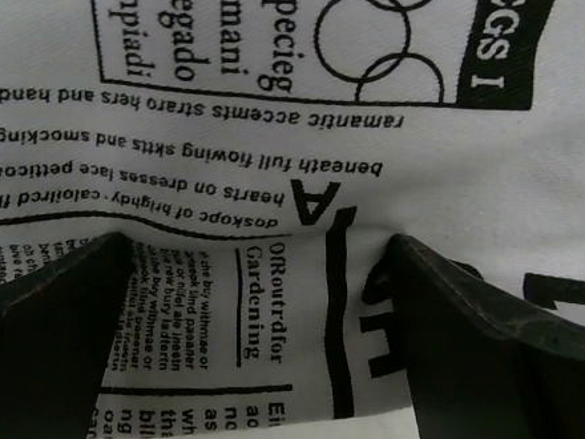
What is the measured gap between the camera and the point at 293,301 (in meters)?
0.15

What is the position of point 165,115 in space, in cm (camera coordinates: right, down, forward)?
(-3.0, -2.5, 12.3)

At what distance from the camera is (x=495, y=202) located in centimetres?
13.9

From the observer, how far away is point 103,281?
0.13m

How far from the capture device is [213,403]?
6.09 inches

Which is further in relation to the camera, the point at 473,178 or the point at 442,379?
the point at 473,178

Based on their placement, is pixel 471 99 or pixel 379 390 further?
pixel 379 390

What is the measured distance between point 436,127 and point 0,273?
4.70 inches

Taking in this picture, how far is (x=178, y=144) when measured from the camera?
0.412ft

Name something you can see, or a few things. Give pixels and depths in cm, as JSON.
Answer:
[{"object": "printed trousers", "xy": [297, 36], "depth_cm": 11.5}]

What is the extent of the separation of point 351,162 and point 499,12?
4.7cm

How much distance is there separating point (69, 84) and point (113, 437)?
0.333 ft

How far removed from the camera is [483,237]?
5.62 inches

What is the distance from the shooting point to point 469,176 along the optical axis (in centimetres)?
13.5

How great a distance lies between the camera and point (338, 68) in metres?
0.12

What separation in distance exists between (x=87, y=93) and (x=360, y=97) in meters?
0.07

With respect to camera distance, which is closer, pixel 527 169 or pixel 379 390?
pixel 527 169

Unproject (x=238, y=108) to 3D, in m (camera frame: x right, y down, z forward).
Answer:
(-0.013, -0.026, 0.122)
